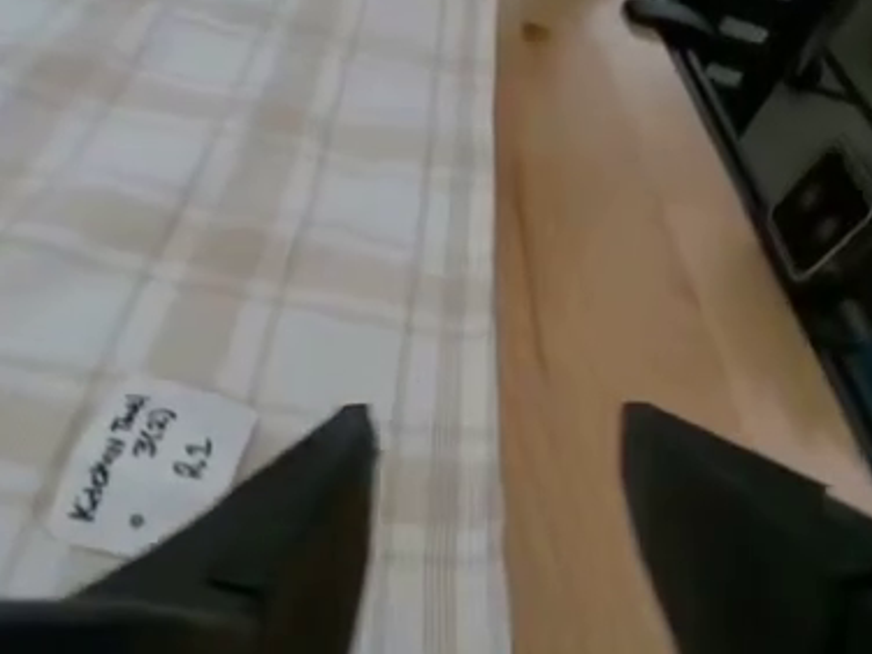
the white label seen at x=163, y=446 observed depth = 18.6 cm
left or right the white label seen at x=163, y=446 = Left
